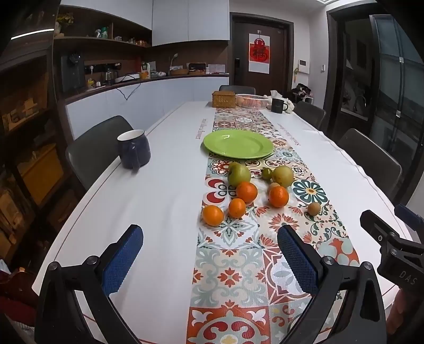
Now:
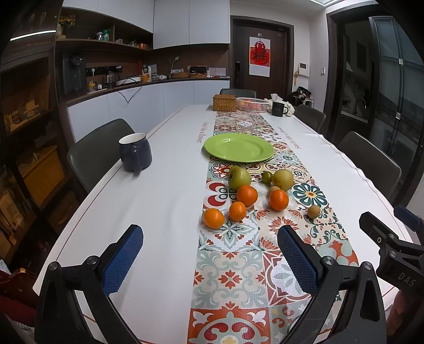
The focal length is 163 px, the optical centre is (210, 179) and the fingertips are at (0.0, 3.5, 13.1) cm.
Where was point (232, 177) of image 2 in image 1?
[231, 173]
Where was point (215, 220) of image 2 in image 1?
[215, 217]
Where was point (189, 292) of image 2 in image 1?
[188, 290]
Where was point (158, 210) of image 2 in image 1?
[156, 207]
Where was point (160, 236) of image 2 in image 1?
[158, 233]
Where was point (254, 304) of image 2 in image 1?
[254, 303]
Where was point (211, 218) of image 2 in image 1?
[210, 215]
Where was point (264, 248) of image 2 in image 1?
[263, 246]
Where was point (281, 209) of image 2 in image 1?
[281, 206]
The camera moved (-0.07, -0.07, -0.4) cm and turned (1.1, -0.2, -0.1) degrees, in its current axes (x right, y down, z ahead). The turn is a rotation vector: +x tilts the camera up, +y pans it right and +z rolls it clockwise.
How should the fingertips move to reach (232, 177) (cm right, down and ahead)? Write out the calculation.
Same point in image 1: (231, 173)
Lens distortion: small
Without the rotation = (231, 173) rotated by (-1.1, 0.2, 0.1) degrees = (232, 176)
Shift in y = 176 - 177 = -1 px, too small to triangulate
Depth by eye: about 32.3 cm
Right of the camera = (x - centre x) * depth / focal length = (232 - 210) * 32.3 / 163 = 4.4 cm
Down from the camera = (y - centre y) * depth / focal length = (177 - 179) * 32.3 / 163 = -0.4 cm
From the fingertips = (right, down, depth) - fingertips = (4.4, -0.4, 32.3) - (0.0, 3.5, 13.1) = (4.4, -3.9, 19.2) cm
Is that point where the fingertips would close? no
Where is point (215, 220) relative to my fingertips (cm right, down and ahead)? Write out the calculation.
Same point in image 1: (215, 217)
Lens distortion: small
Without the rotation = (215, 217) rotated by (-1.1, 0.2, 0.1) degrees = (216, 220)
Shift in x = 216 - 215 = 1 px, too small to triangulate
Depth by eye: about 25.0 cm
Right of the camera: about 0.9 cm
Down from the camera: about 6.4 cm
From the fingertips = (right, down, depth) - fingertips = (0.9, 6.4, 25.0) - (0.0, 3.5, 13.1) = (0.9, 2.9, 11.9) cm
Is that point where the fingertips would close? no
